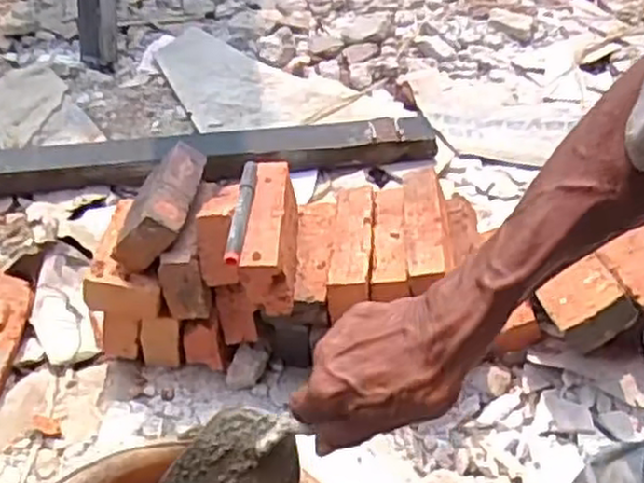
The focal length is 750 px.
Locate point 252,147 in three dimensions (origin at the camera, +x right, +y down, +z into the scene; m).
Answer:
(-0.106, -0.145, 1.144)

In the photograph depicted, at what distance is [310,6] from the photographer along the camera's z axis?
1.711 m

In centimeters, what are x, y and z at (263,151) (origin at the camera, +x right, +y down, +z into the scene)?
(-8.9, -13.9, 114.0)

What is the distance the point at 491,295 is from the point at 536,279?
0.096 ft

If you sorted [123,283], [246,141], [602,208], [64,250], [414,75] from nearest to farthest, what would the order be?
[602,208] → [123,283] → [64,250] → [246,141] → [414,75]

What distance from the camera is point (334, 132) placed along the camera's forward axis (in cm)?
114.9

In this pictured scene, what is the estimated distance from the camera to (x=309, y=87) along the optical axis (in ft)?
4.585

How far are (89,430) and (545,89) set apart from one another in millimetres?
1002

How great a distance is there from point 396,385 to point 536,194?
13.9cm

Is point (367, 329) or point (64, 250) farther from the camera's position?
point (64, 250)

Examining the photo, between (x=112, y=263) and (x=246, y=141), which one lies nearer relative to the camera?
(x=112, y=263)

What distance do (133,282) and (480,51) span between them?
3.167ft

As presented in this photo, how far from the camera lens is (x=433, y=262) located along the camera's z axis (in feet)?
2.455

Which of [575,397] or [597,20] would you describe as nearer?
[575,397]

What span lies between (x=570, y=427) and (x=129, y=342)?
19.64 inches

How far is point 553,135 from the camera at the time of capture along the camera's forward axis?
1265mm

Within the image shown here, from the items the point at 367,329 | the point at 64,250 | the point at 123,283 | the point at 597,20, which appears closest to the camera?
the point at 367,329

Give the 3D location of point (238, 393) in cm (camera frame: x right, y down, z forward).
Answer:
(-9.3, 16.8, 85.1)

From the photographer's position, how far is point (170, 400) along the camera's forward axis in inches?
33.06

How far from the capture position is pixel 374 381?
1.475 feet

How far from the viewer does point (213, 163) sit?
114.3 cm

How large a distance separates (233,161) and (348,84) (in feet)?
1.221

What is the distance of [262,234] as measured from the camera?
76.3cm
